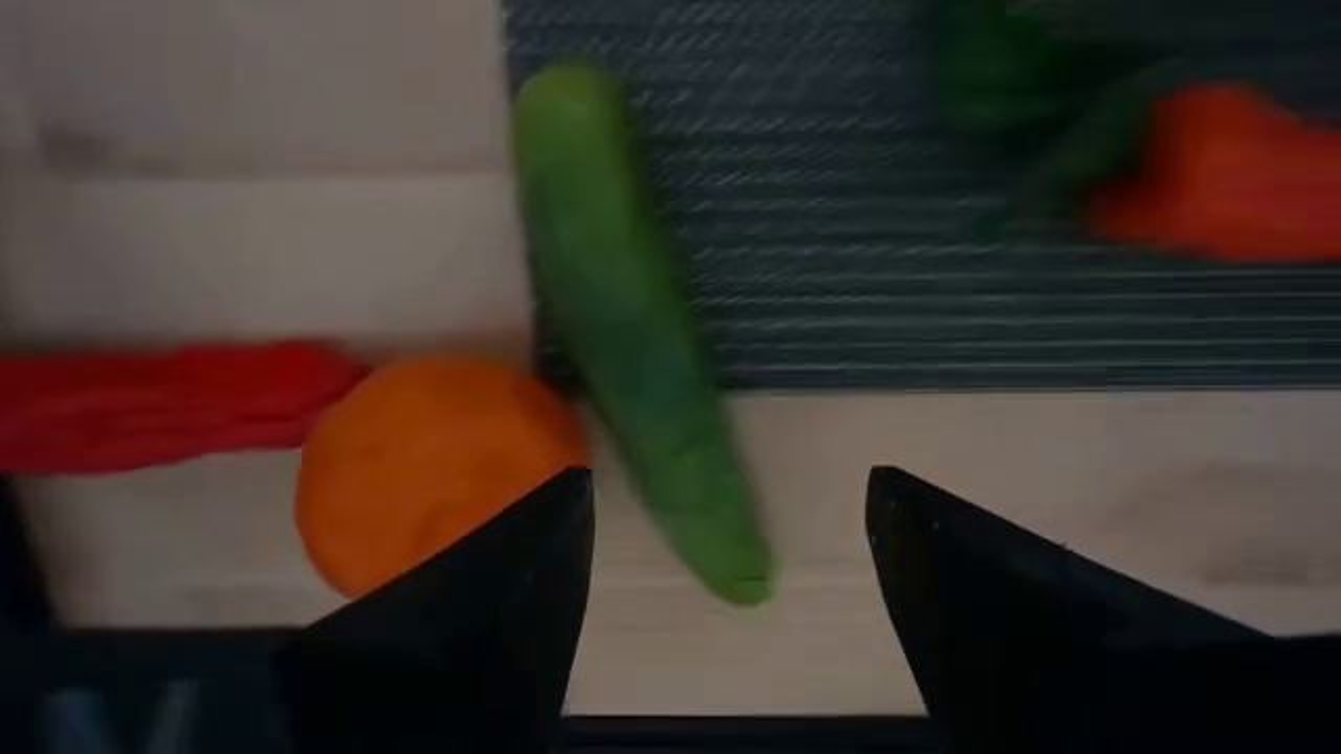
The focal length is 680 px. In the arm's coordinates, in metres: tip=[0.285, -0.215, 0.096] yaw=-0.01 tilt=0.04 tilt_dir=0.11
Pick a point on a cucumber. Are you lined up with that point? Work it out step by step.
Cucumber: at (627, 334)
Going straight down, the gripper lands at: (701, 357)
Offset right in the picture: about -0.020 m
Offset up in the picture: about 0.008 m
Picture right, in the arm's axes = (cos(yaw), sin(yaw)) = (cos(-0.01), sin(-0.01)) = (1.000, -0.010)
Picture up, in the arm's axes = (-sin(yaw), cos(yaw)) = (0.010, 1.000)
Move = offset right * picture right + offset up * picture up = -0.020 * (1.000, -0.010) + 0.008 * (0.010, 1.000) = (-0.020, 0.008) m
Goal = tip + move = (0.285, -0.215) + (-0.020, 0.008) = (0.265, -0.207) m
Length of the move = sqrt((-0.020)^2 + 0.008^2) = 0.022 m
Lined up (within 0.02 m)? 0.022 >= 0.02, so no
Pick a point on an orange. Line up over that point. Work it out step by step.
Orange: at (420, 461)
Going straight down, the gripper lands at: (701, 357)
Offset right in the picture: about -0.071 m
Offset up in the picture: about -0.018 m
Picture right, in the arm's axes = (cos(yaw), sin(yaw)) = (cos(-0.01), sin(-0.01)) = (1.000, -0.010)
Picture up, in the arm's axes = (-sin(yaw), cos(yaw)) = (0.010, 1.000)
Move = offset right * picture right + offset up * picture up = -0.071 * (1.000, -0.010) + (-0.018) * (0.010, 1.000) = (-0.071, -0.017) m
Goal = tip + move = (0.285, -0.215) + (-0.071, -0.017) = (0.214, -0.232) m
Length of the move = sqrt((-0.071)^2 + (-0.017)^2) = 0.073 m
Already lined up (within 0.02 m)? 0.073 >= 0.02, so no
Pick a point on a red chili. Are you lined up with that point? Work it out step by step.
Red chili: at (145, 398)
Going straight down, the gripper lands at: (701, 357)
Offset right in the picture: about -0.157 m
Offset up in the picture: about -0.012 m
Picture right, in the arm's axes = (cos(yaw), sin(yaw)) = (cos(-0.01), sin(-0.01)) = (1.000, -0.010)
Picture up, in the arm's axes = (-sin(yaw), cos(yaw)) = (0.010, 1.000)
Move = offset right * picture right + offset up * picture up = -0.157 * (1.000, -0.010) + (-0.012) * (0.010, 1.000) = (-0.157, -0.010) m
Goal = tip + move = (0.285, -0.215) + (-0.157, -0.010) = (0.128, -0.225) m
Length of the move = sqrt((-0.157)^2 + (-0.010)^2) = 0.157 m
Lined up (within 0.02 m)? 0.157 >= 0.02, so no
